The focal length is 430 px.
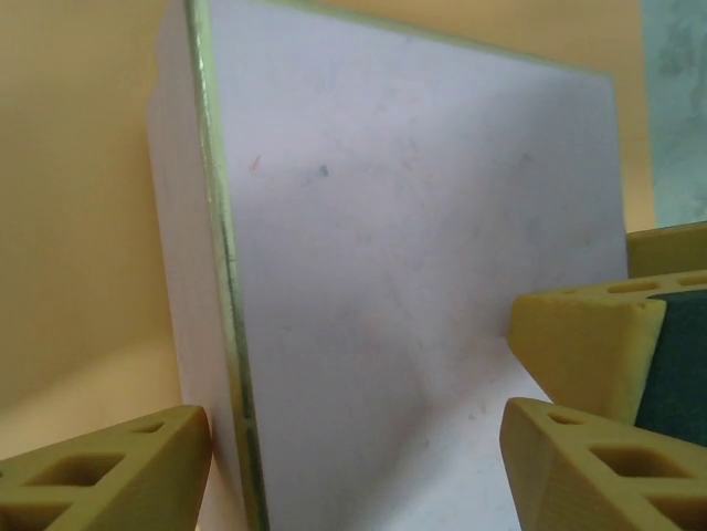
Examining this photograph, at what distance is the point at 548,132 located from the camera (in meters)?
0.131

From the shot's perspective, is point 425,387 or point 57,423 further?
point 57,423

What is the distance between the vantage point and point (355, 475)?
0.090 metres

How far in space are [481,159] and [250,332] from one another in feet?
0.248

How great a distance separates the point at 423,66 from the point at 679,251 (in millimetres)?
127

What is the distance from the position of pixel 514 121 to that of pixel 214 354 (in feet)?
0.331

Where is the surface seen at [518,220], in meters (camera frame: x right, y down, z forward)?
(0.048, -0.012, 0.122)

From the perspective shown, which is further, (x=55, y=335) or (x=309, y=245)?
(x=55, y=335)

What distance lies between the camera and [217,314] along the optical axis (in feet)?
0.257

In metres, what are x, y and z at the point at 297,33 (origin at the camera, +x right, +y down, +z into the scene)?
(-0.010, -0.045, 0.084)

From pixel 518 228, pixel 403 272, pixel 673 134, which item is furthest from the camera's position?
pixel 673 134

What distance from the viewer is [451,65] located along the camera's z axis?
0.109m

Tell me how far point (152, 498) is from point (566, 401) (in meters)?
0.085

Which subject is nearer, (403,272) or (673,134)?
(403,272)

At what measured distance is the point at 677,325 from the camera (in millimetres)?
78

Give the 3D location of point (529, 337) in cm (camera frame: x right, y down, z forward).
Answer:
(4.6, 1.9, 10.8)

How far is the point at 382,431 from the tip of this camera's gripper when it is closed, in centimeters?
0.7

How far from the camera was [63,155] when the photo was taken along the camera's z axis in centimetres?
13.1

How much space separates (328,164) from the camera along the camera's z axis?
0.291 ft

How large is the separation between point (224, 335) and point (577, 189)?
12.1 cm

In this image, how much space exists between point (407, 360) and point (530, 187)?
0.216ft

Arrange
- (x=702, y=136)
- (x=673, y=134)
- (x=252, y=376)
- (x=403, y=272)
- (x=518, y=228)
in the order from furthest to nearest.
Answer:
(x=702, y=136) > (x=673, y=134) > (x=518, y=228) > (x=403, y=272) > (x=252, y=376)

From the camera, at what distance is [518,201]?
12.3 centimetres

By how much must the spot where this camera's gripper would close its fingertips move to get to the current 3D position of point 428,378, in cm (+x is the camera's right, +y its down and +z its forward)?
(1.8, -0.7, 0.8)

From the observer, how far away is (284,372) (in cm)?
8.2

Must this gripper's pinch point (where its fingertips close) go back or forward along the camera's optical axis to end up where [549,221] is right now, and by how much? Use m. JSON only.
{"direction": "forward", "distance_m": 0.037}

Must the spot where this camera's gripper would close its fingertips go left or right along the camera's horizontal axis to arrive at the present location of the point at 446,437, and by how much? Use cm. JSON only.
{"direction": "right", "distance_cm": 2.3}
